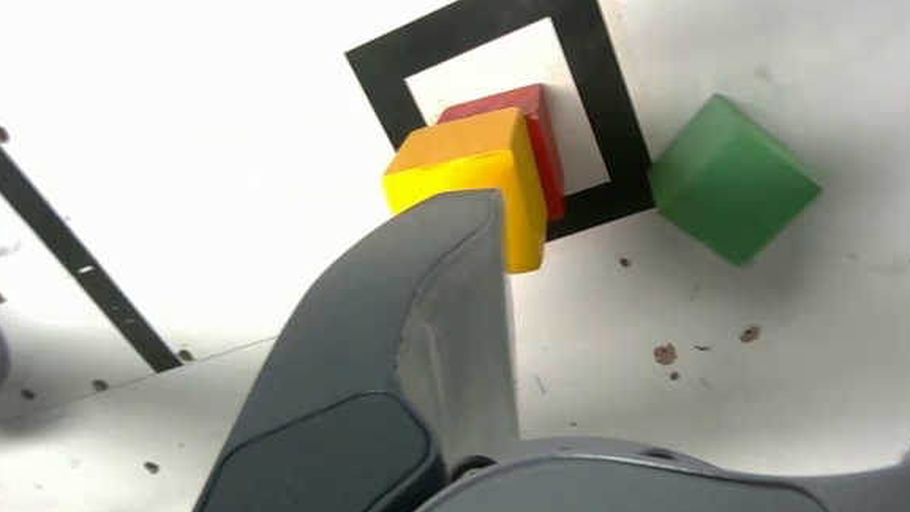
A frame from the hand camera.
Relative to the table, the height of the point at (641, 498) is 20.3 centimetres.
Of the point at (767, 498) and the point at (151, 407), the point at (767, 498) is higher.
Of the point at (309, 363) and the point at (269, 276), the point at (309, 363) is higher.
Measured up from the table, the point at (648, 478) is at 20.1 centimetres.
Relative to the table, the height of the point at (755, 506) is 20.4 centimetres.
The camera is 24.3 centimetres above the table.
